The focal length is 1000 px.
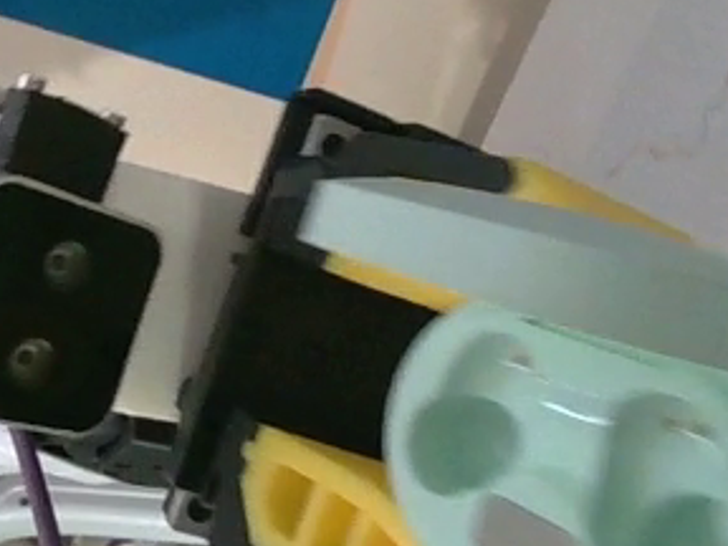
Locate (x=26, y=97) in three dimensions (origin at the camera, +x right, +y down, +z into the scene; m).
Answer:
(-0.061, -0.032, 0.173)

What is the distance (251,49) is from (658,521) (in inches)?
25.30

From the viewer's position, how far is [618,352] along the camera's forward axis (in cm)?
12.8

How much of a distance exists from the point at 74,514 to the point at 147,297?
328 mm

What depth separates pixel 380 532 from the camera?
0.510 ft

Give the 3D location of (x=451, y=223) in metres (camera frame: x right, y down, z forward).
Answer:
(0.009, -0.005, 0.107)

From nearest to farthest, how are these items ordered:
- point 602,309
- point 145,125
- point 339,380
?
point 602,309 → point 339,380 → point 145,125

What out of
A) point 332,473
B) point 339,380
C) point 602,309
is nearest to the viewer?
point 602,309

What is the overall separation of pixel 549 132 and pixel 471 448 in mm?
559

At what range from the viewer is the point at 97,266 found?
17.3cm

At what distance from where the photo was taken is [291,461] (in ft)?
0.557

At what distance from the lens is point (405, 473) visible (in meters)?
0.144

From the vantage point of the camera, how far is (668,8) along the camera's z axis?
602 millimetres

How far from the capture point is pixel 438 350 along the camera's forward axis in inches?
5.76

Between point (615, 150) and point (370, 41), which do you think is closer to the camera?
point (615, 150)

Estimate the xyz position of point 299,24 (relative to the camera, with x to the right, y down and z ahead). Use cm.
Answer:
(-4.8, -18.3, 72.6)

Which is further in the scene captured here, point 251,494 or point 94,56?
point 94,56

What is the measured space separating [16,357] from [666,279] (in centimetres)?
11.2

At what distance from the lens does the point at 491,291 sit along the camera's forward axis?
103 millimetres

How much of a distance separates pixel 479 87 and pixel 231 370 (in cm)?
63.0

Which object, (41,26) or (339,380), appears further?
(41,26)

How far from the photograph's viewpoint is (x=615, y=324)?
9.9cm

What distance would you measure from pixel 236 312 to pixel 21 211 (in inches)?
1.97
